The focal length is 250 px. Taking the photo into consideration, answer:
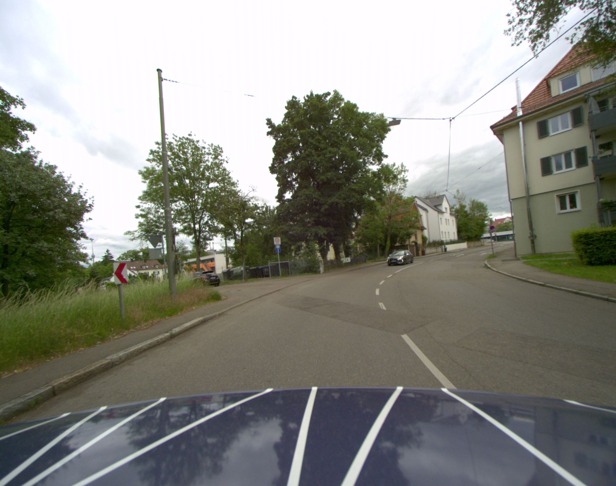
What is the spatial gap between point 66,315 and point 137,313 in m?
2.14

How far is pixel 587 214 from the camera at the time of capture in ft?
57.4

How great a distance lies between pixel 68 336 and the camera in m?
4.83

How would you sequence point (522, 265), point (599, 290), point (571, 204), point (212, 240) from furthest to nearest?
point (212, 240) → point (571, 204) → point (522, 265) → point (599, 290)

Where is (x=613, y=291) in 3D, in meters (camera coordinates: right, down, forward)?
(9.49, 1.51, 7.45)

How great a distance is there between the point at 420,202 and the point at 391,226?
23.6 m

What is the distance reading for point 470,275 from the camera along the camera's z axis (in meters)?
14.6

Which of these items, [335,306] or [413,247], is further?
[413,247]

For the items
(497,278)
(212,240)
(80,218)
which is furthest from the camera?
(212,240)

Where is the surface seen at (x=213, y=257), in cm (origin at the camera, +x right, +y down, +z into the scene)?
(-2866, 472, 7810)

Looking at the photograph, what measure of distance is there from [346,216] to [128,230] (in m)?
27.9

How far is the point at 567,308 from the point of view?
21.4 feet

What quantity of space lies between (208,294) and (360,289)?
6.60 m

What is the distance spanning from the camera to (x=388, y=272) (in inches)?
737

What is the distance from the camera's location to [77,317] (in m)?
5.23

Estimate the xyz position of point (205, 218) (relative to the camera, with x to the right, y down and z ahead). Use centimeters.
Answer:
(-1295, -309, 3283)

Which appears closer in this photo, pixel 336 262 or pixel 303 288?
pixel 303 288

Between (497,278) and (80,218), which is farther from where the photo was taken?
(497,278)

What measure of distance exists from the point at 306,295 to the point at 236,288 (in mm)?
6774

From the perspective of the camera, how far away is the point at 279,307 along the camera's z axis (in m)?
8.20

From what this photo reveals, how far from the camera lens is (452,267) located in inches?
782

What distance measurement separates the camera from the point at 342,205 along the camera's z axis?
68.5 feet

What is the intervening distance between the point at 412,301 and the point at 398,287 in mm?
3424
